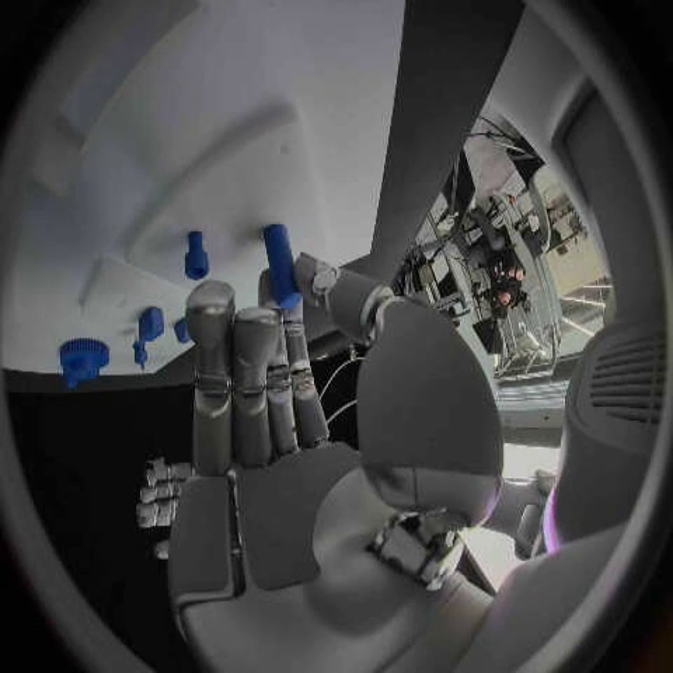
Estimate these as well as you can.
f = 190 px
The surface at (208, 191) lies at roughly 3 in from the camera.
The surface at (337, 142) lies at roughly 3 in from the camera.
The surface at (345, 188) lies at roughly 4 in from the camera.
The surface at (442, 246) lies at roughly 46 in from the camera.
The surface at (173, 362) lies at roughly 10 in from the camera.
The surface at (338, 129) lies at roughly 3 in from the camera.
